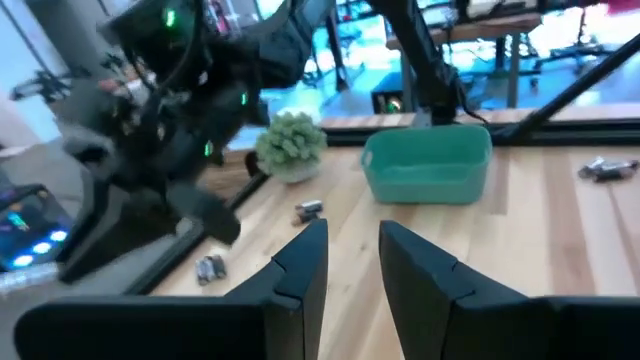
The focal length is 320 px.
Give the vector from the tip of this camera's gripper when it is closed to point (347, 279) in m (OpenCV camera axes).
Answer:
(0.023, 0.114, 0.338)

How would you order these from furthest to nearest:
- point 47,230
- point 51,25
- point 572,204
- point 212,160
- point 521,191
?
point 51,25, point 47,230, point 521,191, point 572,204, point 212,160

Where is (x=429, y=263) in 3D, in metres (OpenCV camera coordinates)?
(0.024, 0.018, 0.074)

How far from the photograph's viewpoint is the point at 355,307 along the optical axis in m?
0.405

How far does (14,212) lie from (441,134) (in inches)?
106.79

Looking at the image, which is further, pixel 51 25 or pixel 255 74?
pixel 51 25

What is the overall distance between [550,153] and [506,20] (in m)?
1.336

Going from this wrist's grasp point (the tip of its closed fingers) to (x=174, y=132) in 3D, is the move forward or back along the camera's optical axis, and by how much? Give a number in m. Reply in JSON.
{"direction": "forward", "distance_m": 0.146}

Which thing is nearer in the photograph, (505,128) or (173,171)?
(173,171)

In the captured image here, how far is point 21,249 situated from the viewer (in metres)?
2.124

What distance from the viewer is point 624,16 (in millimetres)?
2955

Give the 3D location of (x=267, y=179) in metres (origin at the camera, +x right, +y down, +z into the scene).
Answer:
(-0.131, -0.009, 0.759)

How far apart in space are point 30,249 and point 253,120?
270.7 cm

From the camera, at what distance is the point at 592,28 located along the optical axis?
10.233ft

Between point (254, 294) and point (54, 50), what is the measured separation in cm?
548.3

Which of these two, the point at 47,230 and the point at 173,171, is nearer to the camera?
the point at 173,171

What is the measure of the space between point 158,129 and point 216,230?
0.289 ft

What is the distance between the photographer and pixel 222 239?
234 millimetres

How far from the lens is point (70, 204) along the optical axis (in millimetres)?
2924

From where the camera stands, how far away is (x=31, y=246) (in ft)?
7.126

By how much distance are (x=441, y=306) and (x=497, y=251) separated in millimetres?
425

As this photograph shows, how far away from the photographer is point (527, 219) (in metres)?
0.462

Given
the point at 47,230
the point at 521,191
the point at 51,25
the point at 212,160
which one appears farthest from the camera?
the point at 51,25

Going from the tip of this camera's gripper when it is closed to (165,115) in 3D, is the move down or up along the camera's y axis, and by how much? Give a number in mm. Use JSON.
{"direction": "up", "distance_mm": 70}

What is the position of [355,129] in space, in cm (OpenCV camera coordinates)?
(8.4, -14.0, 84.6)

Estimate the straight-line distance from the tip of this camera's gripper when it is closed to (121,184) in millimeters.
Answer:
222

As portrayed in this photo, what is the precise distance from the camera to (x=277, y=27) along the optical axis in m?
0.319
